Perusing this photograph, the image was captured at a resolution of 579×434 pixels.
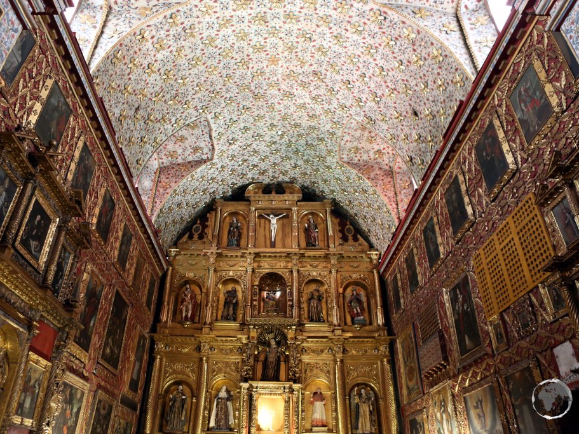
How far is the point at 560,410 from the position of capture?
596 centimetres

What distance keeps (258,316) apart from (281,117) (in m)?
7.06

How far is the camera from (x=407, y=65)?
11478 millimetres

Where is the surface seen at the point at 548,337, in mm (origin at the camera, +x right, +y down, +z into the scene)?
(3824, 1778, 6854)

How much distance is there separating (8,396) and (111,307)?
473 cm

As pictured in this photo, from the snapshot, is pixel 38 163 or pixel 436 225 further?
pixel 436 225

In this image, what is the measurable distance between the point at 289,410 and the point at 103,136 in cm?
1008

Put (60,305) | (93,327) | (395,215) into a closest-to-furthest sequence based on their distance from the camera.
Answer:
(60,305) < (93,327) < (395,215)

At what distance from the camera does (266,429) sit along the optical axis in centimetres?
1456

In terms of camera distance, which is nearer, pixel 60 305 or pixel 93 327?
pixel 60 305

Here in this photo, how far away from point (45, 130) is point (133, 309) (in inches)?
283

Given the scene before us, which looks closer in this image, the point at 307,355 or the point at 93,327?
the point at 93,327

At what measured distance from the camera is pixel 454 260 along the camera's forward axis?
10383 millimetres

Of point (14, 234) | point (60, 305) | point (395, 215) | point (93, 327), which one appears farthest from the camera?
point (395, 215)

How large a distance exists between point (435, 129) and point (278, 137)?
21.8 ft

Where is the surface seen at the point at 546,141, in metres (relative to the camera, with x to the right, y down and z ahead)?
(3.89, -1.14, 7.01)

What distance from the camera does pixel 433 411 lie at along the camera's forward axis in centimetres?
1158

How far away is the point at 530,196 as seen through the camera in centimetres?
732

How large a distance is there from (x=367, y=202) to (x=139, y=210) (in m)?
8.21

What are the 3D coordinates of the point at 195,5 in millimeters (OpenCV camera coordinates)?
(-2327, -5229, 11177)

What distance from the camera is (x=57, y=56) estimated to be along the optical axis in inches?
314

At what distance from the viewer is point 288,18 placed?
471 inches

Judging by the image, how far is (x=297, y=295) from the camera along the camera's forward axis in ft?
54.9
